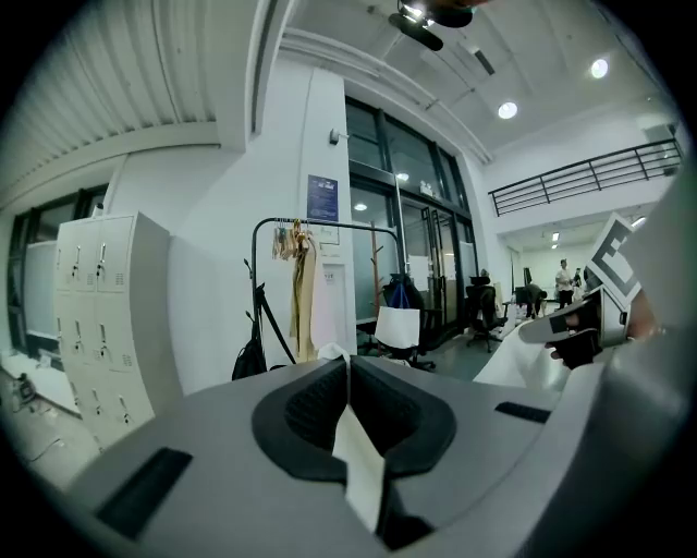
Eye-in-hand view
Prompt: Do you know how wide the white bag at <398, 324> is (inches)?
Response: 13.1 inches

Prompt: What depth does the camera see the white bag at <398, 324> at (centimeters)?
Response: 114.7 centimeters

